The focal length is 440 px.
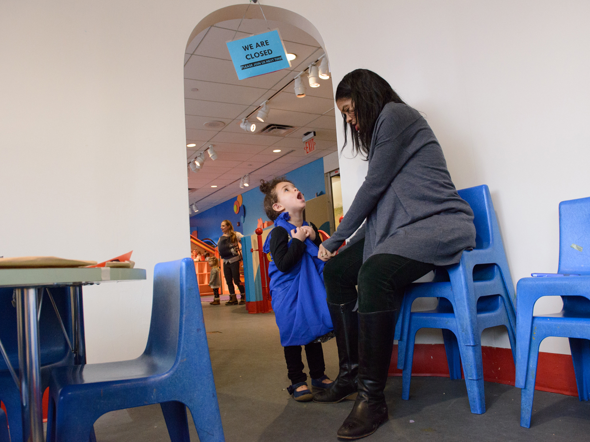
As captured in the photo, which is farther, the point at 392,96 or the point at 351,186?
the point at 351,186

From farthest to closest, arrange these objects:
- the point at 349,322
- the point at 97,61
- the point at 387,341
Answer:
the point at 97,61, the point at 349,322, the point at 387,341

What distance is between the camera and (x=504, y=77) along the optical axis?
5.79 feet

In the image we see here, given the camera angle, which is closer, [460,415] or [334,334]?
[460,415]

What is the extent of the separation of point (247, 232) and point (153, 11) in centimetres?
862

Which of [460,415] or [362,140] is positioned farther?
[362,140]

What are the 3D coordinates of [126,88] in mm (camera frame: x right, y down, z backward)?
(-757, -595, -1985)

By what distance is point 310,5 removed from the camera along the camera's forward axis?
7.51 ft

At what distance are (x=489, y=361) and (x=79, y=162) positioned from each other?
191cm

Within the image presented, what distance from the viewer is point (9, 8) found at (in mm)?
1869

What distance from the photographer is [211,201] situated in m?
12.2

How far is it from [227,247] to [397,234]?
5.38 meters

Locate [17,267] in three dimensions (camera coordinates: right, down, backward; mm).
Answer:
(-423, 72, -678)

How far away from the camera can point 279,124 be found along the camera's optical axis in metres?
6.07

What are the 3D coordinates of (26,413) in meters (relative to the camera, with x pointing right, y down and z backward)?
(-0.49, 0.35, -0.81)

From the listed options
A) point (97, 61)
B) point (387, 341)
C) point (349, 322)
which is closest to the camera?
point (387, 341)

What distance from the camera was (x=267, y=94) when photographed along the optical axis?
16.2ft

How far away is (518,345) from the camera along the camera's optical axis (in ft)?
4.14

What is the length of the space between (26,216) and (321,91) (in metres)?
3.69

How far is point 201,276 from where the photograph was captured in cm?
978

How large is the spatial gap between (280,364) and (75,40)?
1871 mm

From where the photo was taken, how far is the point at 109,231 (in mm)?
1873

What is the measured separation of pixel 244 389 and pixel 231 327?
2184 mm
